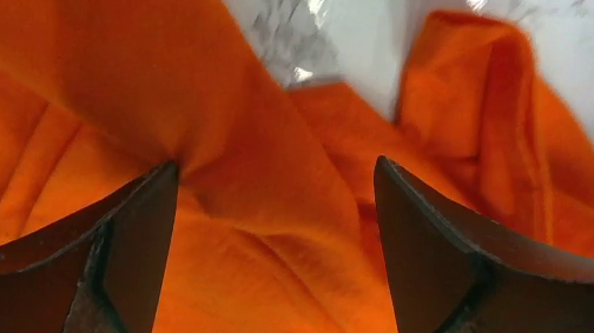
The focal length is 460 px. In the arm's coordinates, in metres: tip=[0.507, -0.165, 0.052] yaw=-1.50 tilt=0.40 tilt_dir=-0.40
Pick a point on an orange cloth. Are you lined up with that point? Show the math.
Orange cloth: pixel (72, 53)
Spot straight below the gripper: (271, 162)
Error right in the picture ≈ -0.055 m
Error up in the picture ≈ 0.041 m
Picture right, in the arm's axes = (cos(yaw), sin(yaw)) = (cos(-1.50), sin(-1.50)) = (0.071, -0.997)
Picture up, in the arm's axes = (-sin(yaw), cos(yaw)) = (0.997, 0.071)
Move = error right × picture right + error up × picture up = -0.055 × (0.071, -0.997) + 0.041 × (0.997, 0.071) = (0.037, 0.058) m
Target = tip + move = (0.507, -0.165) + (0.037, 0.058) = (0.544, -0.107) m
Distance to move = √(0.037² + 0.058²) = 0.069 m
Lined up (within 0.02 m)? 0.069 ≥ 0.02, so no
